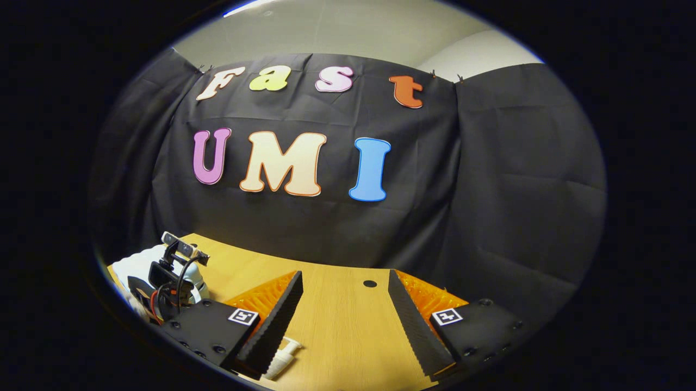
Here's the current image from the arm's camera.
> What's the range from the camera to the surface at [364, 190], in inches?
31.3 in
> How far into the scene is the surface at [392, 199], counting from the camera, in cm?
80.9 cm
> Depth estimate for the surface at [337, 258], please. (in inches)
32.5 in
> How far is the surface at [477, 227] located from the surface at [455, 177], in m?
0.333 m
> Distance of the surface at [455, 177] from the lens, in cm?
82.5 cm
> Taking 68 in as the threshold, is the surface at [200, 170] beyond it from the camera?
No
